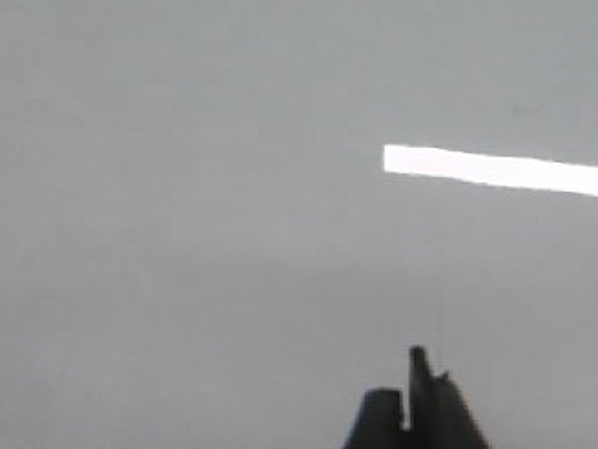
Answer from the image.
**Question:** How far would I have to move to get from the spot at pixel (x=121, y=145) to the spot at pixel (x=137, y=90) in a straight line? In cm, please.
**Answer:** about 2.1 centimeters

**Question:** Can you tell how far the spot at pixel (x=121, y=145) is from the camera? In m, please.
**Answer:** about 0.341 meters

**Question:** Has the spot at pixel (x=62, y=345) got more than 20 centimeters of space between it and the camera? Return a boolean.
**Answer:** true

